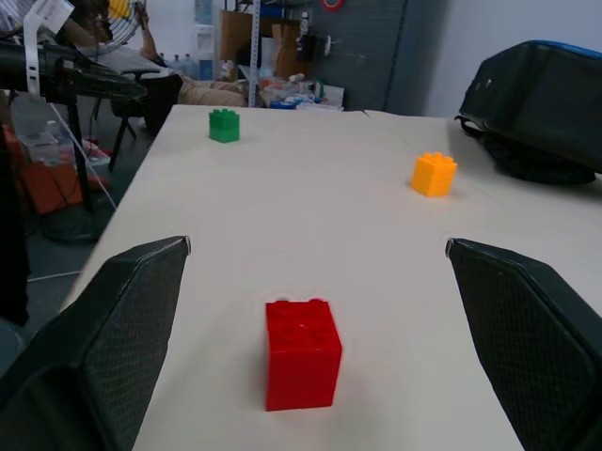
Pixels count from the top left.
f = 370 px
Input: Would you say the red cube seen at (x=303, y=353) or the spot at (x=525, y=425) is farther from the camera? Format: JSON
Output: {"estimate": "red cube seen at (x=303, y=353)"}
Input: Could you figure out which of the spot at (x=455, y=240) and the spot at (x=100, y=358) is farther away? Format: JSON
Output: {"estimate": "spot at (x=455, y=240)"}
Input: Give an estimate of the distance between the red cube seen at (x=303, y=353) and the spot at (x=100, y=358). [centimetres] Format: JSON
Output: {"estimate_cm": 11.1}
Input: I'm trying to tell which is farther from the camera, the spot at (x=126, y=304) or the spot at (x=311, y=303). Format: JSON
Output: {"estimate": "spot at (x=311, y=303)"}
Input: Guess how far the spot at (x=476, y=328) is from the lens. [centimetres] Format: JSON
Output: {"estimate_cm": 8.7}
Input: Check whether the distance from the camera to the spot at (x=487, y=176) is below 23 centimeters. Format: JSON
Output: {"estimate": false}
